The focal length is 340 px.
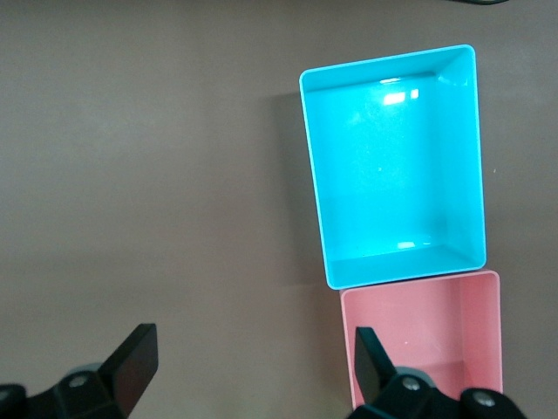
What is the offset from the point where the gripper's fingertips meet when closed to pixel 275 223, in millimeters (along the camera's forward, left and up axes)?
(428, -2, 37)

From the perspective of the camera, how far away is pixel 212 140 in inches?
22.50

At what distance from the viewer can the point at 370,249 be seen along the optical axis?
0.599m

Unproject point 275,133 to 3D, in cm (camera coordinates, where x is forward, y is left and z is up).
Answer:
(56.9, 1.0, 12.9)

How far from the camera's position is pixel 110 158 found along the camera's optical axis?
57.8 cm

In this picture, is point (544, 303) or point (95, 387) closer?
point (95, 387)

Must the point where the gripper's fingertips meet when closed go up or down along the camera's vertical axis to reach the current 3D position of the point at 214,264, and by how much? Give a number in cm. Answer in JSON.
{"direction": "down", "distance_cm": 3.5}

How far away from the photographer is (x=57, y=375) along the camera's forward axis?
0.638 metres

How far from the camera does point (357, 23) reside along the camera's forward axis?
54.0 centimetres

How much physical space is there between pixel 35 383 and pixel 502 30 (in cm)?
104.0

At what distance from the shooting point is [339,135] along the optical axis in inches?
22.35

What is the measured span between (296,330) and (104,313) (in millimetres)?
358

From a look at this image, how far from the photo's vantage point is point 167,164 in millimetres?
579

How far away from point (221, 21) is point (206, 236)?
35.7 cm

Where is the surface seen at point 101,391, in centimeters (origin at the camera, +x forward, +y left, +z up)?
(10.4, 5.6, -5.6)

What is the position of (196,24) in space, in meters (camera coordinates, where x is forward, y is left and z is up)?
(0.543, 0.137, 0.303)

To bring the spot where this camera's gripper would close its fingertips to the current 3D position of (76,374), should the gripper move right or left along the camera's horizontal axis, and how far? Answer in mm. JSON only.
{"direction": "left", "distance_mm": 56}

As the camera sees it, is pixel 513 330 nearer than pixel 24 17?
No

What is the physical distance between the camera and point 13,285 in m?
0.613

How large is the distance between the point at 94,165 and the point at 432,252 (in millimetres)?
601

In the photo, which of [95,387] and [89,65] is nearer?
[95,387]

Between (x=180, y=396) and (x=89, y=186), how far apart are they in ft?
1.410

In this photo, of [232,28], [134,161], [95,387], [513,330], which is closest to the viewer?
[95,387]

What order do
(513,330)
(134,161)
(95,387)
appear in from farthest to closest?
(513,330)
(134,161)
(95,387)

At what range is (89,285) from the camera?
0.613m

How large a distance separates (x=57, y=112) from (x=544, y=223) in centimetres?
86.2

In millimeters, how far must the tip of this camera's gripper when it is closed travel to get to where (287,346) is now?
502
